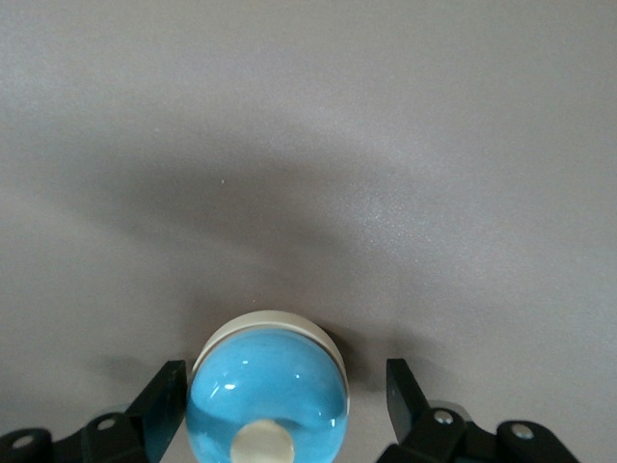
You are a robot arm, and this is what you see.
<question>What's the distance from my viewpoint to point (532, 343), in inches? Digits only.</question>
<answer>6.1</answer>
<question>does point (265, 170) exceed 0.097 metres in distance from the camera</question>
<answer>yes</answer>
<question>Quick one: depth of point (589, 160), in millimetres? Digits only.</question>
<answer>149</answer>
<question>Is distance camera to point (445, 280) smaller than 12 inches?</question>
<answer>yes</answer>
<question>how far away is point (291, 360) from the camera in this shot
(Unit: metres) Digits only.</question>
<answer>0.126</answer>
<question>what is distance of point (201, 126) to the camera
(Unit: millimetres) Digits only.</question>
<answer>143</answer>
